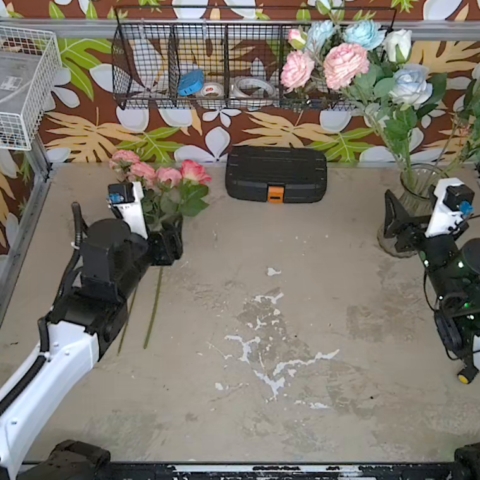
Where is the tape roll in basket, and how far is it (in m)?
(254, 86), 1.002 m
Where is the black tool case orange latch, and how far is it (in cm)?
(257, 174), 114.6 cm
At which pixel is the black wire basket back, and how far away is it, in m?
(174, 58), 0.986 m
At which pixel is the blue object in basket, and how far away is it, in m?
(190, 83), 0.971 m
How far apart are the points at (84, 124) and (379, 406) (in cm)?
93.1
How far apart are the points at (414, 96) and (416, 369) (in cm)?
51.5
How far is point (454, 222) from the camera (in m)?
0.677
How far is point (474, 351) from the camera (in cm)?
61.2
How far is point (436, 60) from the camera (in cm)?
102.8
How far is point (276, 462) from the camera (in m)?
0.793
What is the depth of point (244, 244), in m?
1.085
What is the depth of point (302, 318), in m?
0.964
